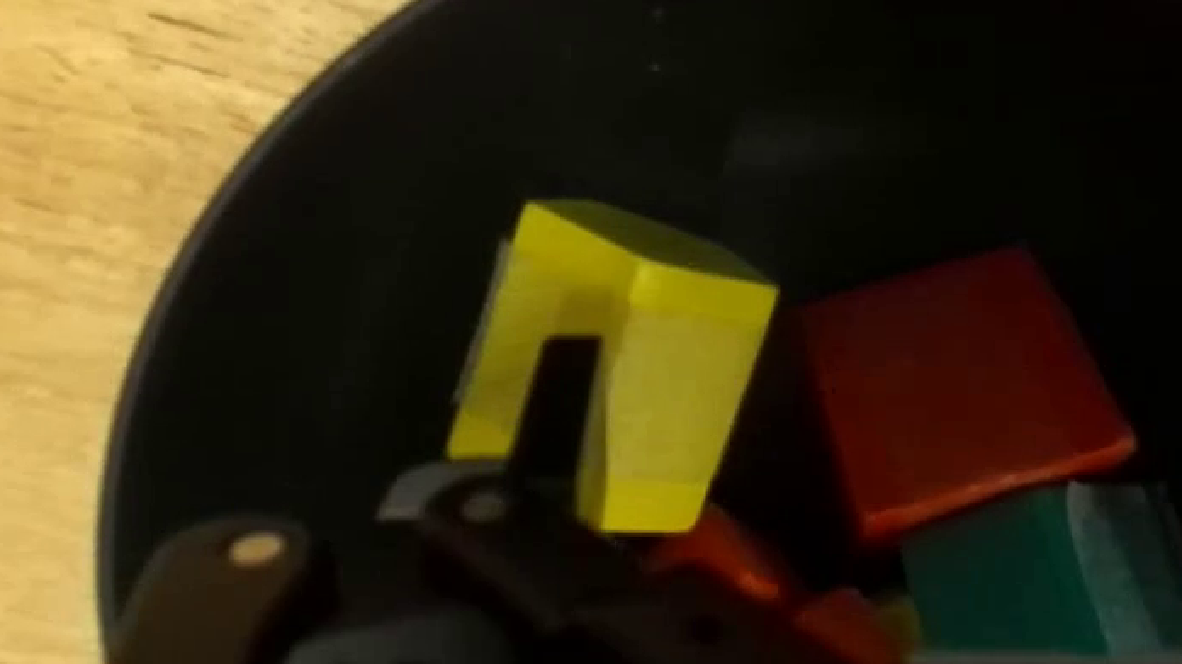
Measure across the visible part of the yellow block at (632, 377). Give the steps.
Physical span ≈ 3.9 cm
Endpoints: (480, 324), (738, 415)
Span in pixels = √((738 - 480)² + (415 - 324)²) = 274 px
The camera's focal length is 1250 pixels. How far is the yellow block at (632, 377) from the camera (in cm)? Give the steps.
Depth = focal length · physical span / span in pixels = 1250 · 3.9 / 274 = 17.8 cm
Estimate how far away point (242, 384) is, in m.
0.159
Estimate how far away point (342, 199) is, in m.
0.157
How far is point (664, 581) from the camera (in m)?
0.095
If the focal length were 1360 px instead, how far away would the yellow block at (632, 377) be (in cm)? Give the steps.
Depth = focal length · physical span / span in pixels = 1360 · 3.9 / 274 = 19.4 cm
